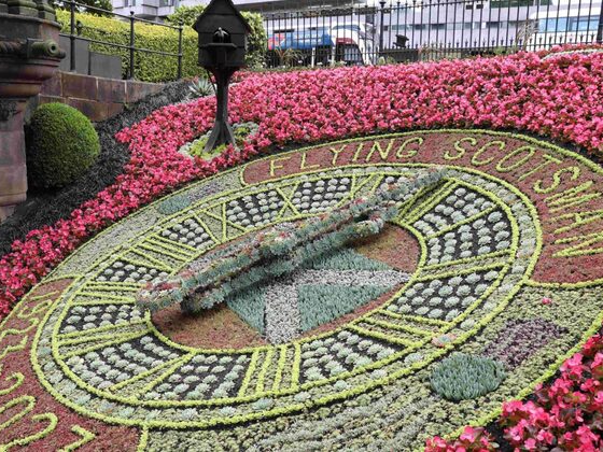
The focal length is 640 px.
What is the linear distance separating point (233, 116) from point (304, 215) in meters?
3.22

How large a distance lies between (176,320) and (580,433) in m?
3.04

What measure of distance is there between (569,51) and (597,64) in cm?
147

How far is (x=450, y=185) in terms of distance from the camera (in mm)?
5802

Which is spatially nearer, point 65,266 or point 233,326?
point 233,326

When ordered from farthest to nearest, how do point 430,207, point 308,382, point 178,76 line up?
1. point 178,76
2. point 430,207
3. point 308,382

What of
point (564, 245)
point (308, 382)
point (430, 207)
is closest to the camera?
point (308, 382)

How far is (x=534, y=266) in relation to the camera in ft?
14.1

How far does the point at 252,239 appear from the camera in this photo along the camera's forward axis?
5.17 meters

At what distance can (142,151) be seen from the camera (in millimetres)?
8098

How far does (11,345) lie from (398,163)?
401 cm

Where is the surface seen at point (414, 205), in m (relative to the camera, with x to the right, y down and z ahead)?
(1.00, -0.19, 5.75)

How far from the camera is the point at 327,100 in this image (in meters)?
8.40

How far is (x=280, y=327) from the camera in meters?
4.47

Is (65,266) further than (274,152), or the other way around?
(274,152)

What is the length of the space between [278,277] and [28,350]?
2057 mm

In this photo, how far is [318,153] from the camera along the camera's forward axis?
7.29 metres

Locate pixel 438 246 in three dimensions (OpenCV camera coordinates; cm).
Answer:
(107, 16, 502)

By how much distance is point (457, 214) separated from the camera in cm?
536

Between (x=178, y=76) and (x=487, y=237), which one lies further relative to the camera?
(x=178, y=76)

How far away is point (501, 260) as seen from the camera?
452 cm

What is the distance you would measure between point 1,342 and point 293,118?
177 inches

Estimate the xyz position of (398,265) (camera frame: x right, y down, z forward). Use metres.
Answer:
(0.75, 0.30, 4.96)
